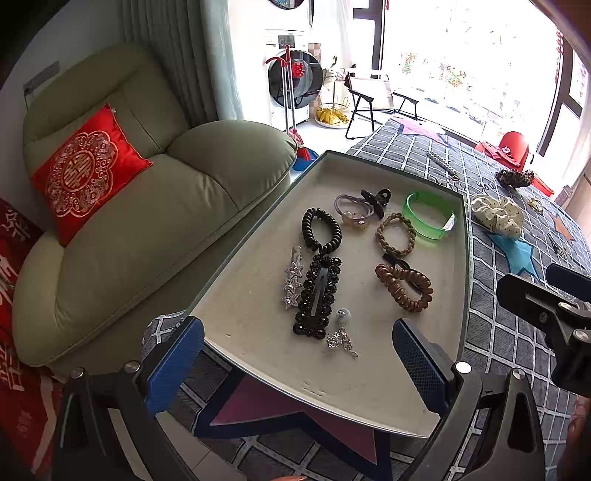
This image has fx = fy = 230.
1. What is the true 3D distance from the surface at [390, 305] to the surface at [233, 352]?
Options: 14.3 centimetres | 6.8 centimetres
14.3 centimetres
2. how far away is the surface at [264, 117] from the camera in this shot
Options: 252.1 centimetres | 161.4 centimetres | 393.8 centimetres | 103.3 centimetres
103.3 centimetres
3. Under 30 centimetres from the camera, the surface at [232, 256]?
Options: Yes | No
Yes
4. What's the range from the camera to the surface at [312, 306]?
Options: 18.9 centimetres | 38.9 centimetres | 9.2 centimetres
18.9 centimetres
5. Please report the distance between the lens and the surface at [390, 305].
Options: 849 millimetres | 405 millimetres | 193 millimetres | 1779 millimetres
193 millimetres
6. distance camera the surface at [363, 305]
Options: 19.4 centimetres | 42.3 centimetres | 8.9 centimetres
19.4 centimetres
